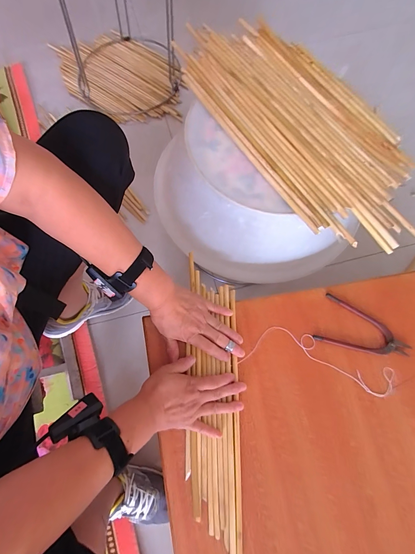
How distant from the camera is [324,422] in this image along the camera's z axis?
448 mm

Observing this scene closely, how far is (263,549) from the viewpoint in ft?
1.276

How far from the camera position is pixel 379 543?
40.2 cm

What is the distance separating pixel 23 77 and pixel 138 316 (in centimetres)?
102.0

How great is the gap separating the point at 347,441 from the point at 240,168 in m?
0.478

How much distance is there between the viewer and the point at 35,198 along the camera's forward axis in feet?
0.865

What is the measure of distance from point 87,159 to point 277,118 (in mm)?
346

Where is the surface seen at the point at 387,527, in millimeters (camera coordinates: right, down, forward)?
(255, 365, 412)

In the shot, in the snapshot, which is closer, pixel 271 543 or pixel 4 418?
pixel 4 418

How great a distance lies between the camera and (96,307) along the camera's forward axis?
632 millimetres

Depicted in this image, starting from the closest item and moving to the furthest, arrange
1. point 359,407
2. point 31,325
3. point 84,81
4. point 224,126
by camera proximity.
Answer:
point 31,325, point 359,407, point 224,126, point 84,81

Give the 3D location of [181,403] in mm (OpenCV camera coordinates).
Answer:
(-43, 190, 390)

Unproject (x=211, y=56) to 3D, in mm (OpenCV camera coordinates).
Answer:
(-1, -433, 564)

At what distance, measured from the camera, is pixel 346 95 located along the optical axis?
1.811 ft

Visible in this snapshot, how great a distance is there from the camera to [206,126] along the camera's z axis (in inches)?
20.31

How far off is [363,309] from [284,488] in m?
0.321

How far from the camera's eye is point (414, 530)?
0.415 m

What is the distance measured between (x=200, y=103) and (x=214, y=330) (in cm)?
41.8

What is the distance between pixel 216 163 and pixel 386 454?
21.37 inches

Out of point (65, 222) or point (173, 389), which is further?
point (173, 389)

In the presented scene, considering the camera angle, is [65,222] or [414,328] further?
[414,328]

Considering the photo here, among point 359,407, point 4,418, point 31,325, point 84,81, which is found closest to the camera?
point 4,418

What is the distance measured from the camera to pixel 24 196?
0.255 meters
